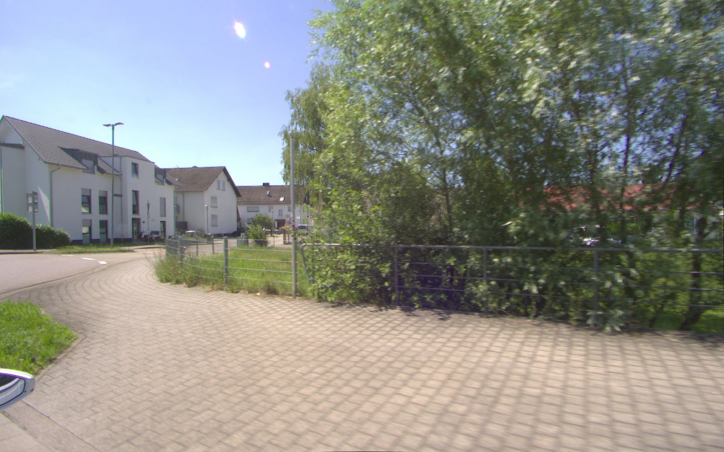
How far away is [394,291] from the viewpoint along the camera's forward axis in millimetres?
6611

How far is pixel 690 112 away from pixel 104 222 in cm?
4564

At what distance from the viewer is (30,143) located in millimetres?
31652

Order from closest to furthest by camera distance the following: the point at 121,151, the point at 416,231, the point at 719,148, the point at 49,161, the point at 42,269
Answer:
the point at 719,148
the point at 416,231
the point at 42,269
the point at 49,161
the point at 121,151

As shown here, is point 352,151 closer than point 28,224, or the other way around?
point 352,151

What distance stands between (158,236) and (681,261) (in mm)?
49034

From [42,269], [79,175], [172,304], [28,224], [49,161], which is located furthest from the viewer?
[79,175]

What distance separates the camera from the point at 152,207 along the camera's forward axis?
41.4 meters

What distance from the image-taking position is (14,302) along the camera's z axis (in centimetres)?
677

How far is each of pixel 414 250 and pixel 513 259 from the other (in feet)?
5.23

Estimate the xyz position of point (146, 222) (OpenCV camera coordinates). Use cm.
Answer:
(-2366, -109, 4048)

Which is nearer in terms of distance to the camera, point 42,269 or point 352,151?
point 352,151

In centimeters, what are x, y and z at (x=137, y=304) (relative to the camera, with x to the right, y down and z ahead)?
(-410, 126, 675)

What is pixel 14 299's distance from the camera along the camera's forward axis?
7058mm

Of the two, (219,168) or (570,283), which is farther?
(219,168)

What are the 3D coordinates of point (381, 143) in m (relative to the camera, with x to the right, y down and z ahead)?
(0.31, -1.40, 6.03)

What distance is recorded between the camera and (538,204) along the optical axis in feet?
18.9

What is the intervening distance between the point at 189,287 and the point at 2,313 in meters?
3.32

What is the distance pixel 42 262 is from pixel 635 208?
66.0ft

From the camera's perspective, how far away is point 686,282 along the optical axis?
4.77m

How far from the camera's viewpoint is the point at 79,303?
7.09 m

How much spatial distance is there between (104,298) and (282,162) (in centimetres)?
1954

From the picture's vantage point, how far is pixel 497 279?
5.97 meters
